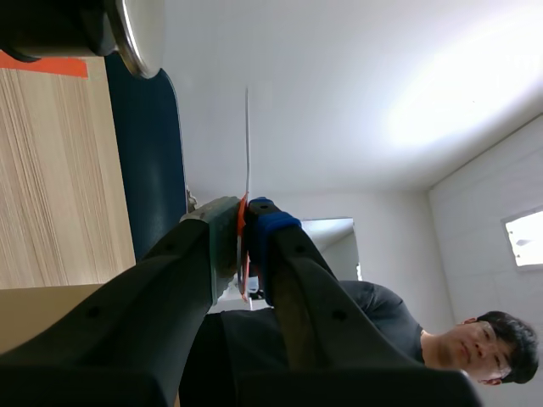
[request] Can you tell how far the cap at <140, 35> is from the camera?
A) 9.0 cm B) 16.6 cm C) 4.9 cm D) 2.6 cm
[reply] A)
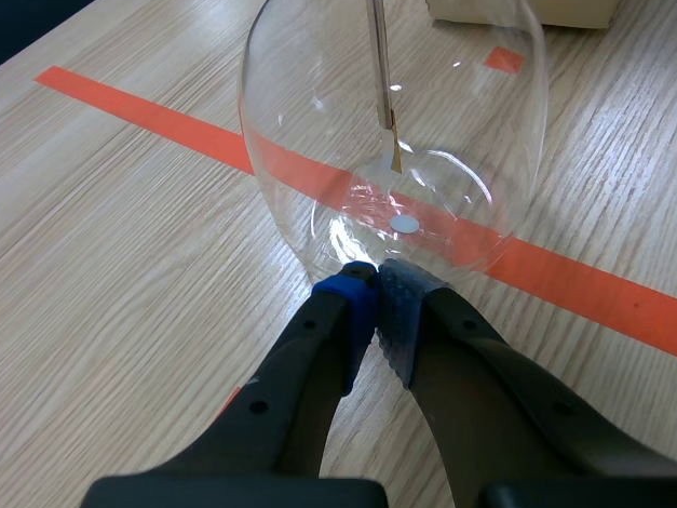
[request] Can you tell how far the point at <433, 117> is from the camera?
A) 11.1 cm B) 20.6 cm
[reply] B)
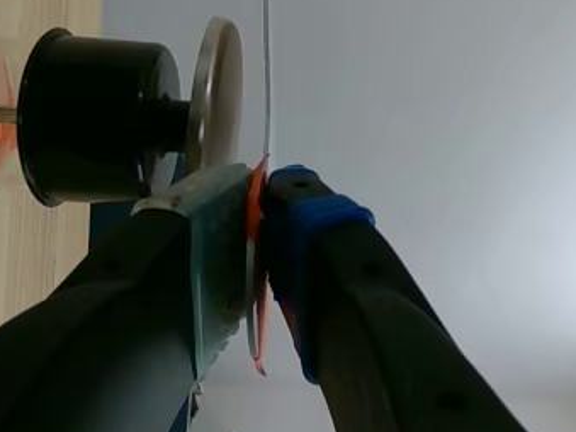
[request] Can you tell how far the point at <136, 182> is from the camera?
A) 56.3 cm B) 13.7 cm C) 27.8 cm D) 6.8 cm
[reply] B)
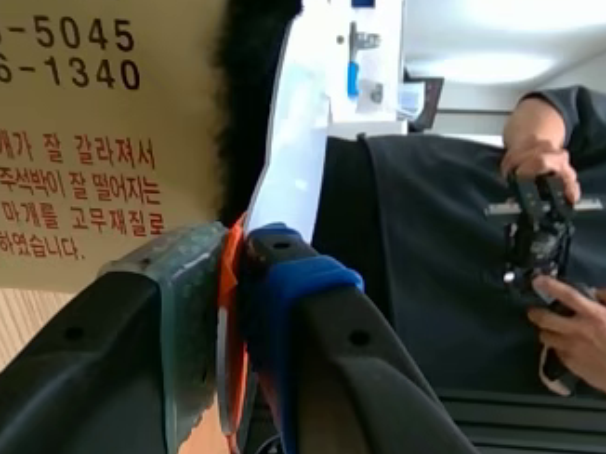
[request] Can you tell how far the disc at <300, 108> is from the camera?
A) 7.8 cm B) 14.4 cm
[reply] B)
